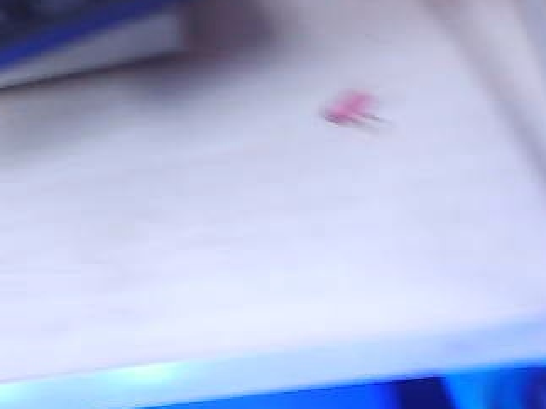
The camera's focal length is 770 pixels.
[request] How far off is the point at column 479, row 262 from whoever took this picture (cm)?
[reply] About 25.4 cm.
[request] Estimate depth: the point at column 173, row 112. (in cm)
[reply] Close to 33.4 cm.
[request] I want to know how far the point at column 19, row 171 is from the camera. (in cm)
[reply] Roughly 32.3 cm.
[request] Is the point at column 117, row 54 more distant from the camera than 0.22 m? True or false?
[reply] True
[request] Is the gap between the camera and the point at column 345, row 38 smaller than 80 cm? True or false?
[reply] True
